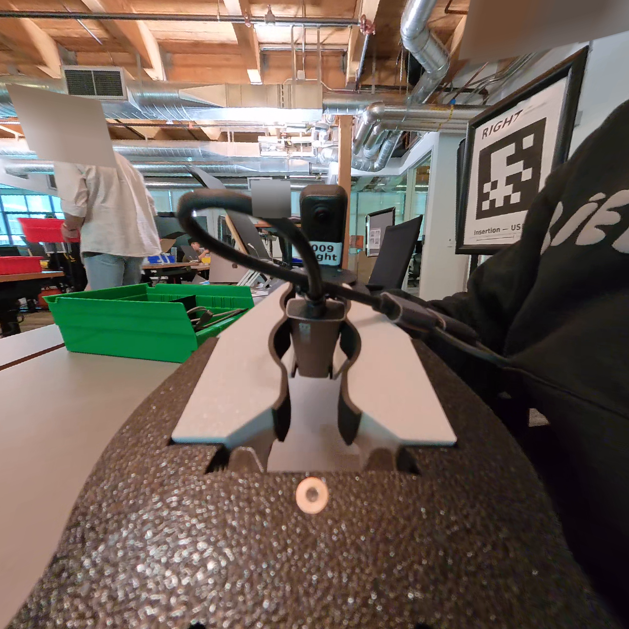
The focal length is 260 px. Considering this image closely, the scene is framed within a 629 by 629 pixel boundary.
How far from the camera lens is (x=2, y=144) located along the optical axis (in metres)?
4.919

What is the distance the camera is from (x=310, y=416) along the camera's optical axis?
0.288 metres

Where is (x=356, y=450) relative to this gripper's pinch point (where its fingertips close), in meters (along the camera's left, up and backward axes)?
(-0.038, -0.137, -0.086)

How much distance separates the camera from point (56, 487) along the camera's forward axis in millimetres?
200

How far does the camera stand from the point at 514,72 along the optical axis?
9.479 ft

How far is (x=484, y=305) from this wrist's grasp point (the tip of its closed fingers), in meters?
0.278

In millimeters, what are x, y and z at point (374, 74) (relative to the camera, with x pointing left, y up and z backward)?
(-769, 3081, -3393)

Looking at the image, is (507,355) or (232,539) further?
(507,355)

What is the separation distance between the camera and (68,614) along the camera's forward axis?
0.124 ft

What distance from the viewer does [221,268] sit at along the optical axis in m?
1.656

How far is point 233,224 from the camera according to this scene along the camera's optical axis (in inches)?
40.93

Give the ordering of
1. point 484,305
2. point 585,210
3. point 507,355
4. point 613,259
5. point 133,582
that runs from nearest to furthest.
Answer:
1. point 133,582
2. point 613,259
3. point 585,210
4. point 507,355
5. point 484,305

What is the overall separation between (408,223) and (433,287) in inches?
119.00

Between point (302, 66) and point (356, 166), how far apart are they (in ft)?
5.734

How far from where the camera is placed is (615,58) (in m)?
2.076

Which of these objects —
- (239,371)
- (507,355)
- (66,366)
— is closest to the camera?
(239,371)

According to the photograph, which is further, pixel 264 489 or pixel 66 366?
pixel 66 366

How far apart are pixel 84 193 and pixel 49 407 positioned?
161.0 centimetres

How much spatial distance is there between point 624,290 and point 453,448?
0.225m

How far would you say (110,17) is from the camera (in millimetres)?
2235

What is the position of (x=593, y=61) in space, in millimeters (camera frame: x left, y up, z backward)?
(-2388, 2164, -2257)

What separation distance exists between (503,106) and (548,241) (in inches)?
18.96

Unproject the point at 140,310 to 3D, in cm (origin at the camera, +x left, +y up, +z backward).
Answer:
(26.7, 0.6, -40.5)

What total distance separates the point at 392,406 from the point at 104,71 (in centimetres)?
453.4

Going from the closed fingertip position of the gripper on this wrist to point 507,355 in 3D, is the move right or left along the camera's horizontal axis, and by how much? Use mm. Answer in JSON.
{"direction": "right", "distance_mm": 202}

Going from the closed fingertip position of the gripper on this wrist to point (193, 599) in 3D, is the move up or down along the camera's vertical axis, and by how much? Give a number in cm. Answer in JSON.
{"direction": "down", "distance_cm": 5.6}

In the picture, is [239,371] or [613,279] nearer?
[239,371]
